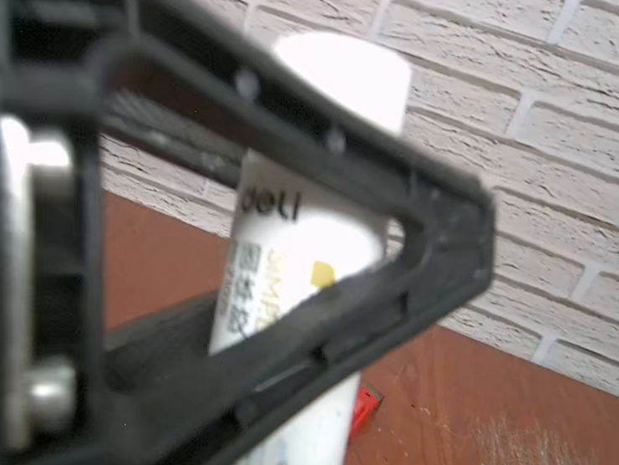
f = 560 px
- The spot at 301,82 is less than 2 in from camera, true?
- no
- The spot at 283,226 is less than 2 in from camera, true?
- no
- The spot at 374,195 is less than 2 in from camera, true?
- no
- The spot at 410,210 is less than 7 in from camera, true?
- yes
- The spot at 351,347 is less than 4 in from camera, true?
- yes
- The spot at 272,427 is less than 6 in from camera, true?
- yes
